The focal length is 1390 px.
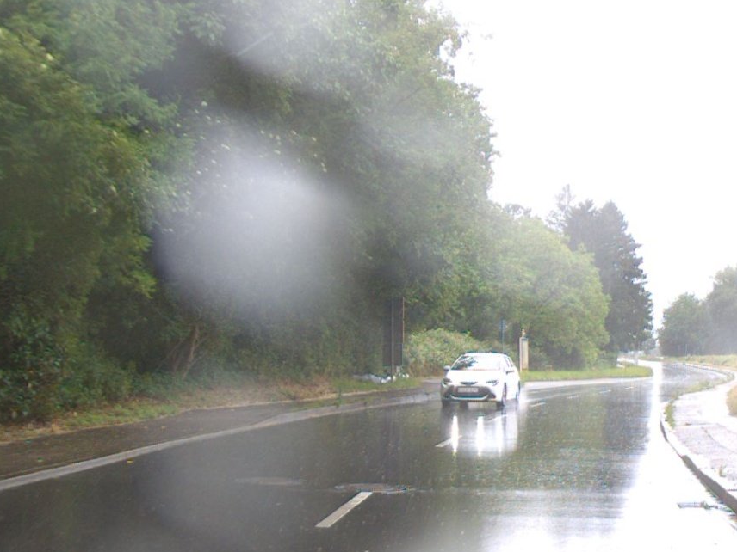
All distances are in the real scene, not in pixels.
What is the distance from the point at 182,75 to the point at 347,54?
4.81 meters

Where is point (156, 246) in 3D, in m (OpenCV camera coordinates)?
(-4.07, -0.54, 27.68)

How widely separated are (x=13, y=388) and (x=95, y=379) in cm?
522

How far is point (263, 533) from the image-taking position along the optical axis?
35013mm

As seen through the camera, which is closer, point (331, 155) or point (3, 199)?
point (3, 199)

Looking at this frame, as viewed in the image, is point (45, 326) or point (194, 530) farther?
point (194, 530)

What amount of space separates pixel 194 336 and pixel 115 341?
3.01 m

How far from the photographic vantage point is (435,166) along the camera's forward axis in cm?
3604

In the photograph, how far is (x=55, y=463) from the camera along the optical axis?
1700 cm

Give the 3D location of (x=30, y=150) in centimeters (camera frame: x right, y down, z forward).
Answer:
(-446, -158, 1924)

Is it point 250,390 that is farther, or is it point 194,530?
point 250,390

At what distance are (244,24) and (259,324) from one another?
972 cm

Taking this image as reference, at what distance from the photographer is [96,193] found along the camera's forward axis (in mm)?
21151

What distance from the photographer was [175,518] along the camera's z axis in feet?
97.0

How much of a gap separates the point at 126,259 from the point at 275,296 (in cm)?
953

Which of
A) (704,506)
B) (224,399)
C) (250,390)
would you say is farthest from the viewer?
(250,390)

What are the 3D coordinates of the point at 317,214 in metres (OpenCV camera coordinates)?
(-1.21, -1.39, 33.85)

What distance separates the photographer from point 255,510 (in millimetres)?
34998

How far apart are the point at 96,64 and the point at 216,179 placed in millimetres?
7589

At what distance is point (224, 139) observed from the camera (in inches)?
1093

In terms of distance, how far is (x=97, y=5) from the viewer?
2132 centimetres

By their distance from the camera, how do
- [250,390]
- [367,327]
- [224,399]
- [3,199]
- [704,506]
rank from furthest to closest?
1. [367,327]
2. [250,390]
3. [224,399]
4. [3,199]
5. [704,506]

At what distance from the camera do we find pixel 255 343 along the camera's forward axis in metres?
35.1
